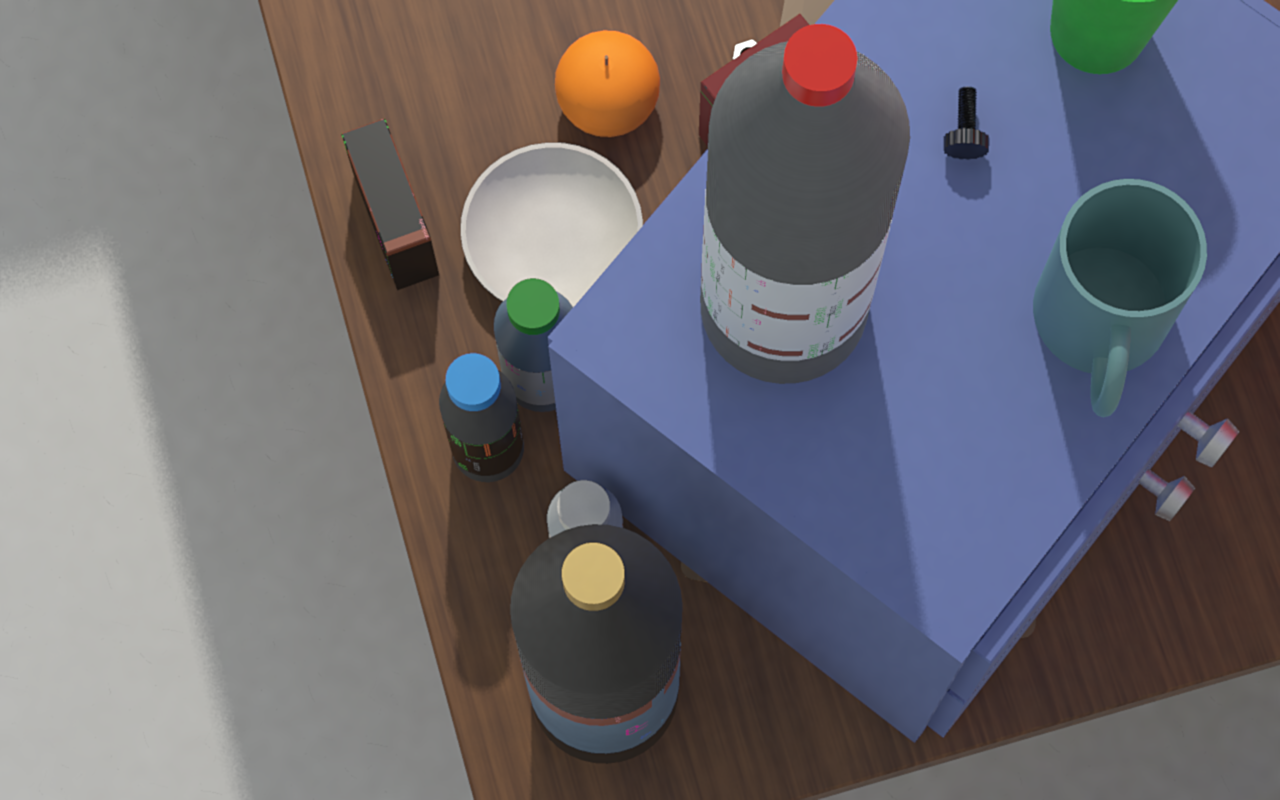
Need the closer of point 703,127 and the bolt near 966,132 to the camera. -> the bolt near 966,132
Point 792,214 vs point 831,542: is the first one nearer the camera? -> yes
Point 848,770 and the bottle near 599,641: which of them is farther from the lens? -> point 848,770
